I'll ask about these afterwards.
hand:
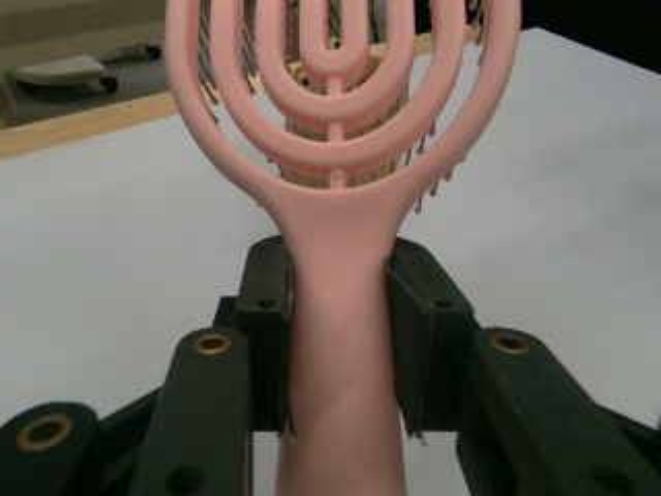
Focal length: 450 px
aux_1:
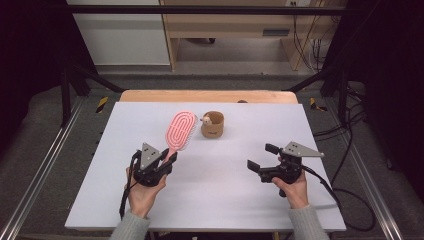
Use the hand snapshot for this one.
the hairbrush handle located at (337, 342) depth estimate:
3.1 inches
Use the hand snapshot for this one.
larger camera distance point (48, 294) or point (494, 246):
point (494, 246)
